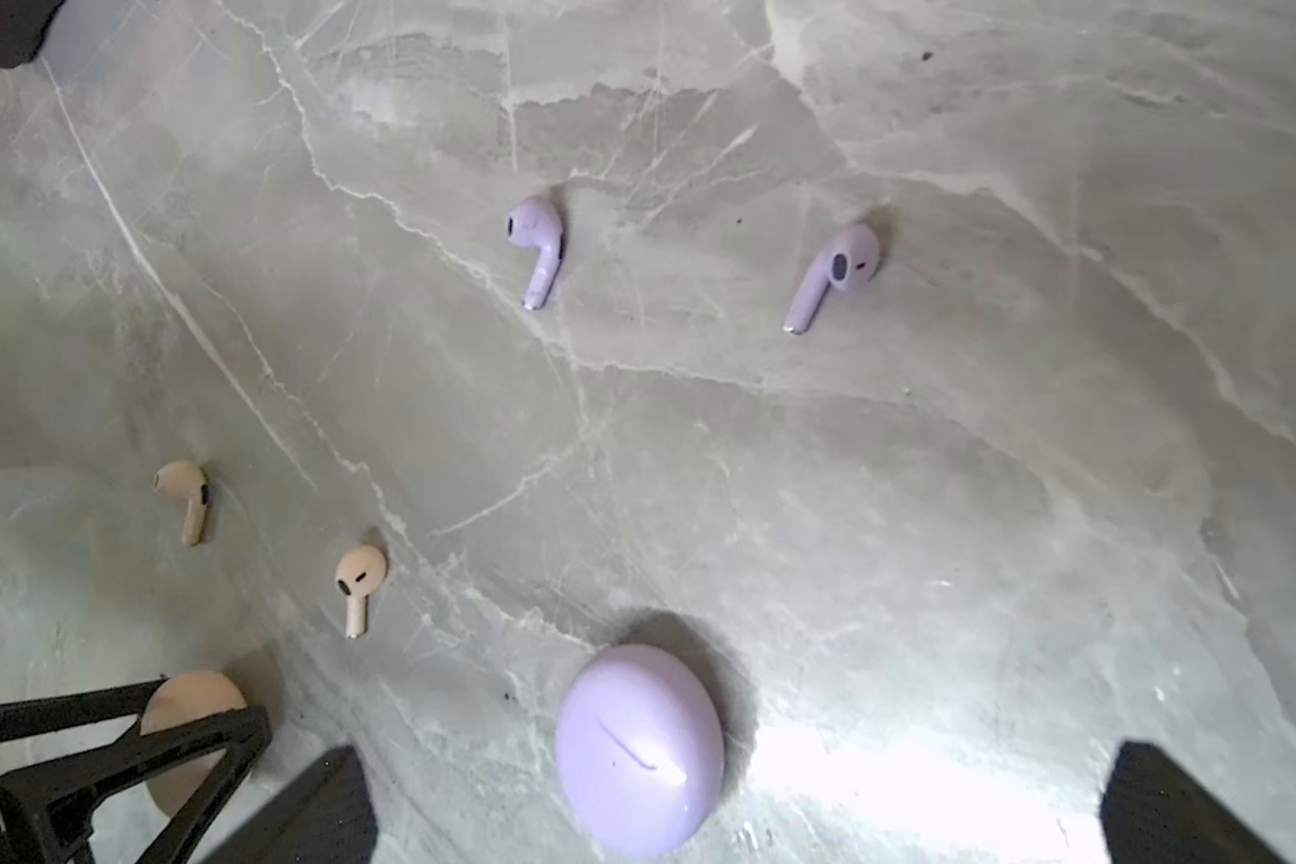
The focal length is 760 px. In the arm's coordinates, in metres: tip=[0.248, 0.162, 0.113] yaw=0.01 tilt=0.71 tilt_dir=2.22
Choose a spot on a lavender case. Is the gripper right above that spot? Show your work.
Lavender case: at (638, 744)
Where the gripper would land: (920, 615)
Gap right in the picture: about -0.067 m
Gap up in the picture: about -0.033 m
Picture right, in the arm's axes = (cos(yaw), sin(yaw)) = (cos(0.01), sin(0.01)) = (1.000, 0.010)
Picture up, in the arm's axes = (-sin(yaw), cos(yaw)) = (-0.010, 1.000)
Move = gap right * picture right + gap up * picture up = -0.067 * (1.000, 0.010) + (-0.033) * (-0.010, 1.000) = (-0.067, -0.034) m
Goal = tip + move = (0.248, 0.162) + (-0.067, -0.034) = (0.181, 0.128) m
Length of the move = sqrt((-0.067)^2 + (-0.034)^2) = 0.075 m
Lined up (within 0.02 m)? 0.075 >= 0.02, so no
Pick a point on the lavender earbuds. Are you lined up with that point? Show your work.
Lavender earbuds: at (544, 234)
Where the gripper would land: (920, 615)
Gap right in the picture: about -0.110 m
Gap up in the picture: about 0.098 m
Picture right, in the arm's axes = (cos(yaw), sin(yaw)) = (cos(0.01), sin(0.01)) = (1.000, 0.010)
Picture up, in the arm's axes = (-sin(yaw), cos(yaw)) = (-0.010, 1.000)
Move = gap right * picture right + gap up * picture up = -0.110 * (1.000, 0.010) + 0.098 * (-0.010, 1.000) = (-0.111, 0.097) m
Goal = tip + move = (0.248, 0.162) + (-0.111, 0.097) = (0.137, 0.259) m
Length of the move = sqrt((-0.111)^2 + 0.097^2) = 0.147 m
Lined up (within 0.02 m)? 0.147 >= 0.02, so no
